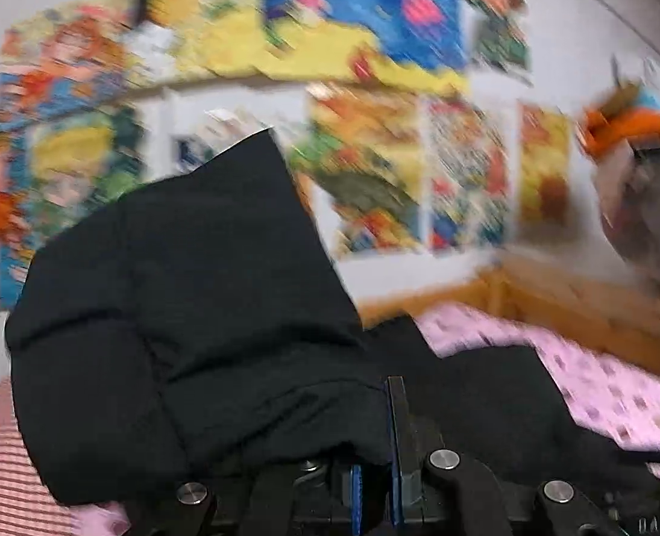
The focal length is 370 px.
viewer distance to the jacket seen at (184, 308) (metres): 0.172
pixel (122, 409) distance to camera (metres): 0.143
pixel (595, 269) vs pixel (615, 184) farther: pixel (595, 269)
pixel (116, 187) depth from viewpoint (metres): 0.585
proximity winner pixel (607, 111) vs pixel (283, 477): pixel (283, 477)
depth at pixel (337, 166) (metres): 0.720
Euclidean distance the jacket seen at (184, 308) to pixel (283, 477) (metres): 0.121
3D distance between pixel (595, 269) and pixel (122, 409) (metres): 0.881
